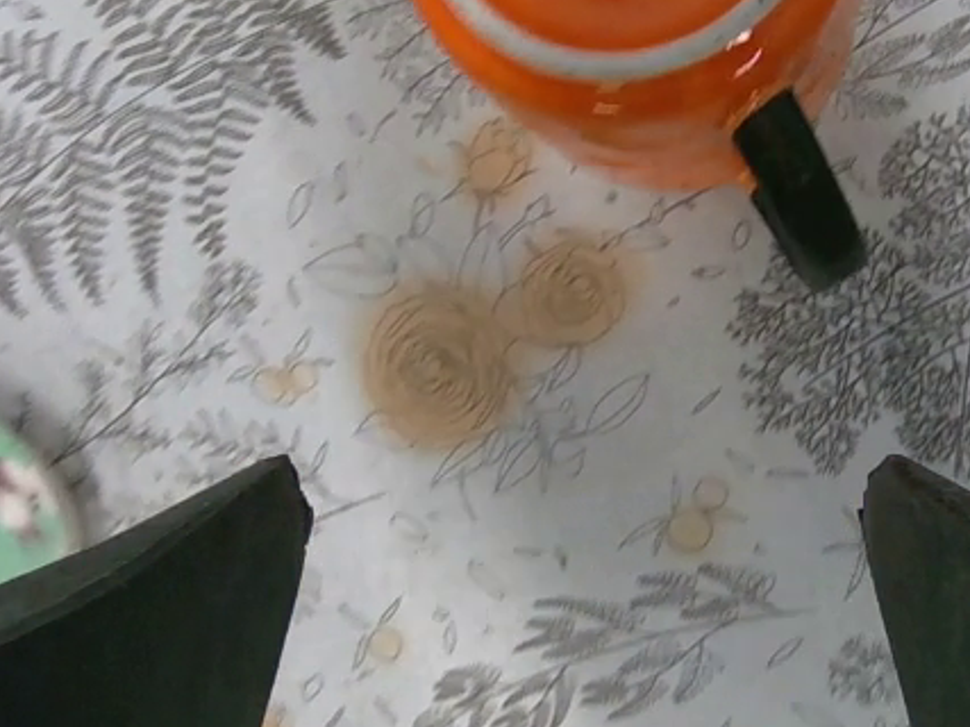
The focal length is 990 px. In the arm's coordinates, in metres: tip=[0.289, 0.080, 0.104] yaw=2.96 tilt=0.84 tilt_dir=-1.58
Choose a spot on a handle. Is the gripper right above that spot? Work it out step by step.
Handle: at (800, 198)
Going straight down, the gripper lands at: (662, 411)
Error right in the picture ≈ 0.033 m
Error up in the picture ≈ 0.045 m
Picture right, in the arm's axes = (cos(yaw), sin(yaw)) = (cos(2.96), sin(2.96)) = (-0.984, 0.181)
Picture up, in the arm's axes = (-sin(yaw), cos(yaw)) = (-0.181, -0.984)
Move = error right × picture right + error up × picture up = 0.033 × (-0.984, 0.181) + 0.045 × (-0.181, -0.984) = (-0.041, -0.038) m
Goal = tip + move = (0.289, 0.080) + (-0.041, -0.038) = (0.248, 0.042) m
Length of the move = √((-0.041)² + (-0.038)²) = 0.056 m
Lined up (within 0.02 m)? 0.056 ≥ 0.02, so no
